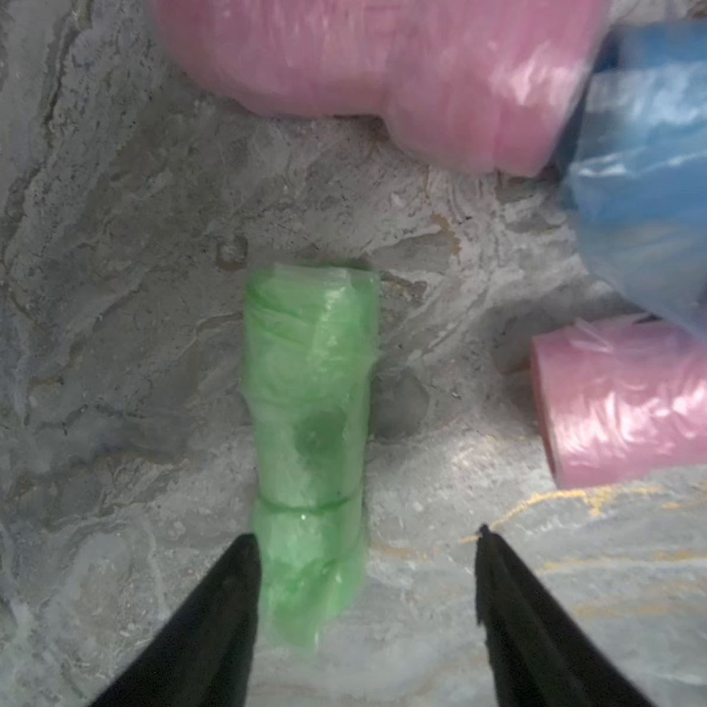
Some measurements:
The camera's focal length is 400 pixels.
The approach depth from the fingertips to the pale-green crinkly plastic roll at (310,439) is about 2.7 centimeters.
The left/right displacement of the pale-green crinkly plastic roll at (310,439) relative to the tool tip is 1.7 centimeters left.
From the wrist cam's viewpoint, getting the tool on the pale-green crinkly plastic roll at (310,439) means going up.
